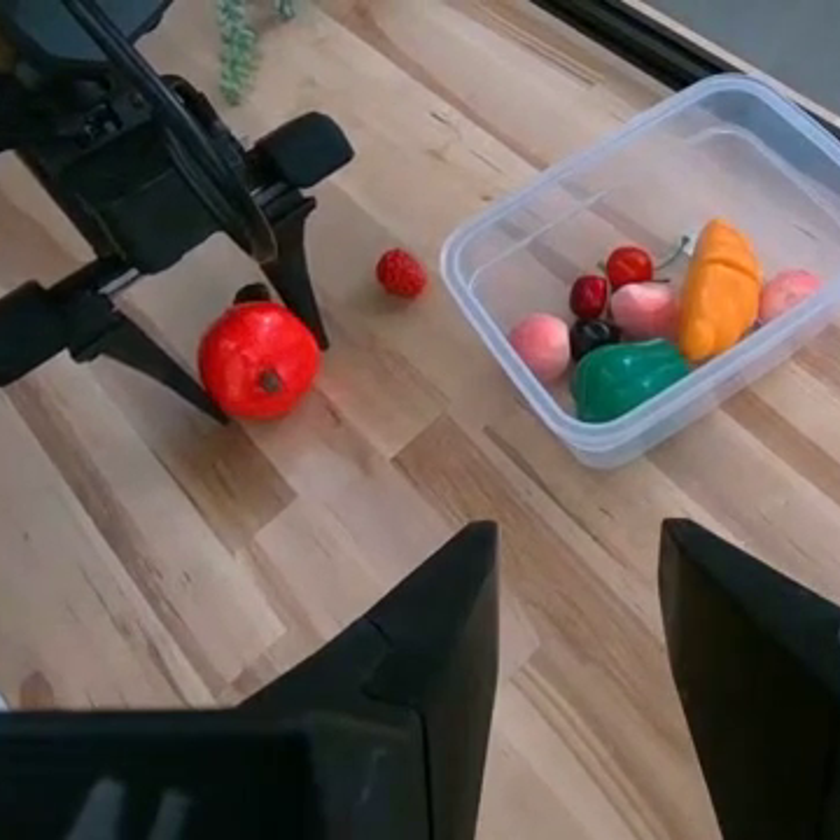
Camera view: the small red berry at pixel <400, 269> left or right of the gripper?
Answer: For the small red berry at pixel <400, 269>, it's left.
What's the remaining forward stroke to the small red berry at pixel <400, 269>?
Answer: That'd be 0.315 m.
